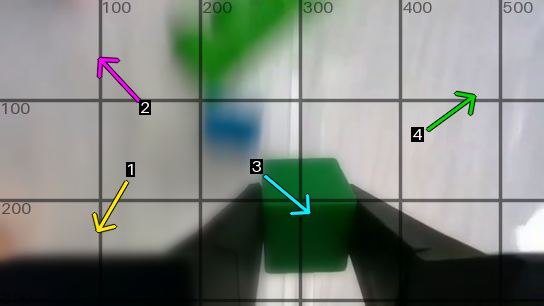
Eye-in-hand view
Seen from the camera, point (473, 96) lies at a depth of 22.4 centimeters.
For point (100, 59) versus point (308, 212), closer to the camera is point (308, 212).
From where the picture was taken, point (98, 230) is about 17.7 centimeters away.
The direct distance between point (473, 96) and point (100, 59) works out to 28.0 centimeters.
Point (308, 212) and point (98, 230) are 15.7 centimeters apart.
